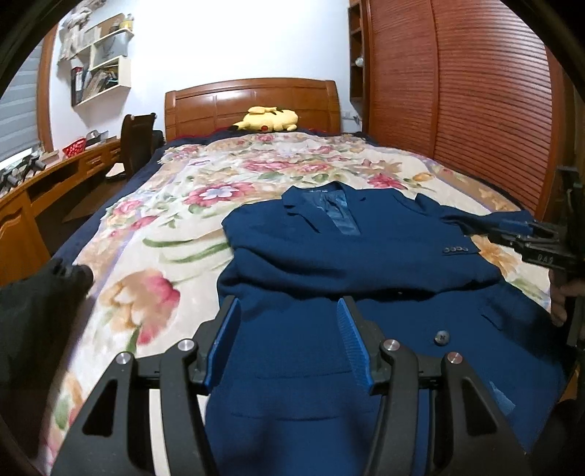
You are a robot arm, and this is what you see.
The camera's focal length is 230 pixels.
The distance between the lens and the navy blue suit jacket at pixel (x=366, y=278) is 0.272 m.
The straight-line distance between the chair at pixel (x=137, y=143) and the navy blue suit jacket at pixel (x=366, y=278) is 1.329 m.
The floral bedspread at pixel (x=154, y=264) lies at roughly 0.341 m from the camera.
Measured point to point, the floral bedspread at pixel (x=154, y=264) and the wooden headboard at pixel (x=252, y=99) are 1.650 m apart.
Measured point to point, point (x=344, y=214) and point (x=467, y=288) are 0.279 m apart.
